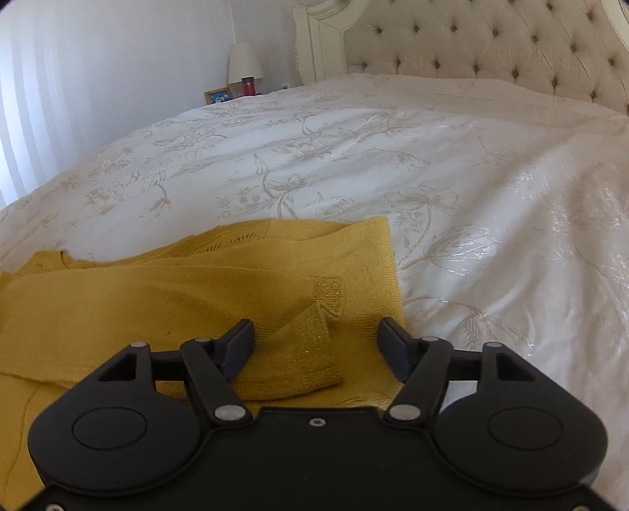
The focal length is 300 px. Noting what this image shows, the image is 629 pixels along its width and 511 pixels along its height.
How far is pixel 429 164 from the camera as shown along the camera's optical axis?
297 millimetres

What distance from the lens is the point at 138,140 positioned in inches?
23.14

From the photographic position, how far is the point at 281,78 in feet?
4.694

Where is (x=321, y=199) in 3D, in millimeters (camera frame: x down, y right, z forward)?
(-50, 6, 259)

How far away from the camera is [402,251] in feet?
0.613

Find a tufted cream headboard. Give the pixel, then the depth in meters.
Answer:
(493,49), 0.705 meters

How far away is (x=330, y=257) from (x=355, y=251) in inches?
0.63

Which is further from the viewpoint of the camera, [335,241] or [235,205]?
[235,205]

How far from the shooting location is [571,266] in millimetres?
148

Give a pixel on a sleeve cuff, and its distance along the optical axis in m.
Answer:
[311, 354], 0.126 m

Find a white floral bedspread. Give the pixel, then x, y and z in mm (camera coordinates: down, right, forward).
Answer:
[355, 164], at (-98, 44, 308)

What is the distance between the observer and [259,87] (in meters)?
1.446

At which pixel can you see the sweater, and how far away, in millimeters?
[176, 283], 167 millimeters

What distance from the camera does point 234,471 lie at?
4.0cm

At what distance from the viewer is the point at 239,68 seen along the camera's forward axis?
131.0 centimetres

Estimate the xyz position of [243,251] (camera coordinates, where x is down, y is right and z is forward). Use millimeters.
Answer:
(-3, -46, 185)

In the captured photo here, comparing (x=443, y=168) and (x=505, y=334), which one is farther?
(x=443, y=168)

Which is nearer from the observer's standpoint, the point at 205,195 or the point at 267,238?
the point at 267,238

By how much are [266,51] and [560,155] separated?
1615mm

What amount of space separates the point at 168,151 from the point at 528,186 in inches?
21.45

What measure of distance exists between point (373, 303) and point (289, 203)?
14.4cm
